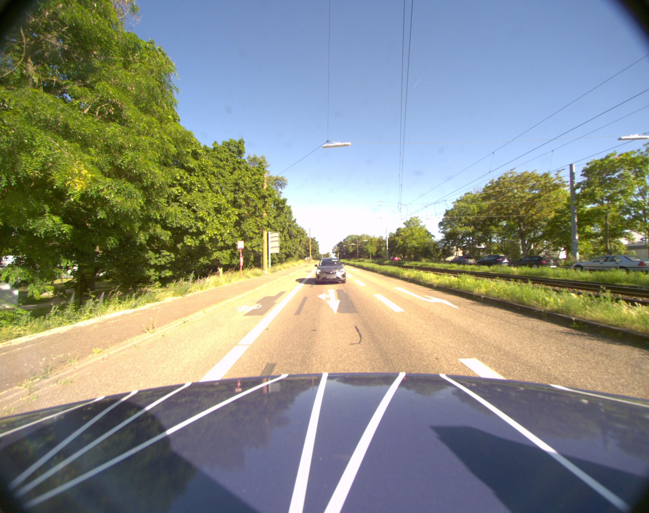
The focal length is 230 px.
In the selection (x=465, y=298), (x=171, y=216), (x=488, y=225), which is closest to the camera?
(x=171, y=216)

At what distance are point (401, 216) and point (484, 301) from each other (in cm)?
1899

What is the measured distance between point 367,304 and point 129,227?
7.20 m

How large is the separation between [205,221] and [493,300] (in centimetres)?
1112

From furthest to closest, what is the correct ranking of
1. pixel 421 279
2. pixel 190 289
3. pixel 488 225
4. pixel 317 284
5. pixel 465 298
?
pixel 488 225 > pixel 317 284 > pixel 421 279 > pixel 190 289 > pixel 465 298

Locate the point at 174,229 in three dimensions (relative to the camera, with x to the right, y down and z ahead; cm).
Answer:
(-603, -116, 905)

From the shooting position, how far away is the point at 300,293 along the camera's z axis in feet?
36.0

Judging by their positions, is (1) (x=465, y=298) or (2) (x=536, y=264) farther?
(2) (x=536, y=264)

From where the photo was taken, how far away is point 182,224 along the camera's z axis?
9.21m

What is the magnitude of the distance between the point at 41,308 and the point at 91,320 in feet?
47.7

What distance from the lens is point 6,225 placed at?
4.52 meters

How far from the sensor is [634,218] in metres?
20.6

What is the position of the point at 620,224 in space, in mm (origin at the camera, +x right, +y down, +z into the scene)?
(32481, -3822, 25088)

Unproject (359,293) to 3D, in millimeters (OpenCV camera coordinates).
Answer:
(1556, 1565, 10356)

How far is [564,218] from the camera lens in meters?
28.4

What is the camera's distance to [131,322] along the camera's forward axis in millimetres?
6328

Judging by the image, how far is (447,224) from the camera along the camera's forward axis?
42.0m

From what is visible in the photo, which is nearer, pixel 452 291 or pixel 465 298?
pixel 465 298

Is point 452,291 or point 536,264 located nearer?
point 452,291

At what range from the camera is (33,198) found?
4809 mm

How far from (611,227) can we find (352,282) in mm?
28730

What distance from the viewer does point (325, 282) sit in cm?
1541

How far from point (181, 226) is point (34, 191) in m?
4.14
